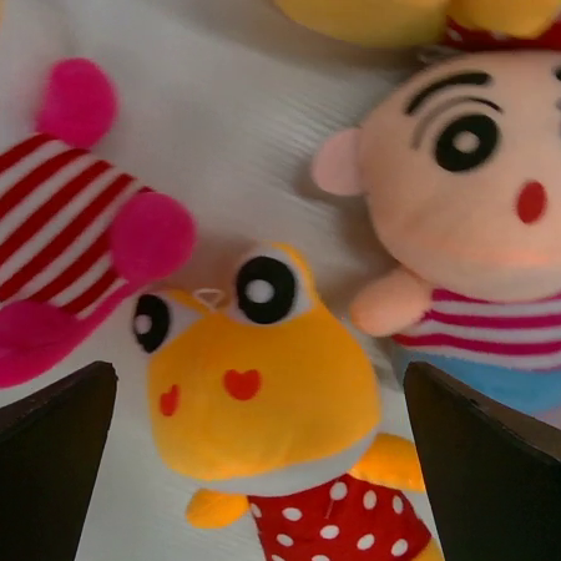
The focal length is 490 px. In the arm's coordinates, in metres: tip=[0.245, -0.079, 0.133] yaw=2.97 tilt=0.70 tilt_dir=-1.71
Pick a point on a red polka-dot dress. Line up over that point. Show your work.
Red polka-dot dress: at (337, 536)
Spot straight below the gripper: (264, 329)
Offset right in the picture ≈ 0.035 m
Offset up in the picture ≈ -0.104 m
Picture right, in the arm's axes = (cos(yaw), sin(yaw)) = (cos(2.97), sin(2.97)) = (-0.985, 0.171)
Picture up, in the arm's axes = (-sin(yaw), cos(yaw)) = (-0.171, -0.985)
Move = offset right · picture right + offset up · picture up = 0.035 · (-0.985, 0.171) + (-0.104) · (-0.171, -0.985) = (-0.017, 0.108) m
New position = tip + move = (0.245, -0.079) + (-0.017, 0.108) = (0.228, 0.029) m
Length of the move = √((-0.017)² + 0.108²) = 0.109 m
Already lined up (within 0.02 m)? 0.109 ≥ 0.02, so no
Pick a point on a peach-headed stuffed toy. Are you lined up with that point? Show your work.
Peach-headed stuffed toy: at (505, 165)
Spot straight below the gripper: (264, 329)
Offset right in the picture ≈ 0.085 m
Offset up in the picture ≈ 0.065 m
Picture right, in the arm's axes = (cos(yaw), sin(yaw)) = (cos(2.97), sin(2.97)) = (-0.985, 0.171)
Picture up, in the arm's axes = (-sin(yaw), cos(yaw)) = (-0.171, -0.985)
Move = offset right · picture right + offset up · picture up = 0.085 · (-0.985, 0.171) + 0.065 · (-0.171, -0.985) = (-0.095, -0.049) m
New position = tip + move = (0.245, -0.079) + (-0.095, -0.049) = (0.150, -0.128) m
Length of the move = √((-0.095)² + (-0.049)²) = 0.107 m
Lined up (within 0.02 m)? 0.107 ≥ 0.02, so no
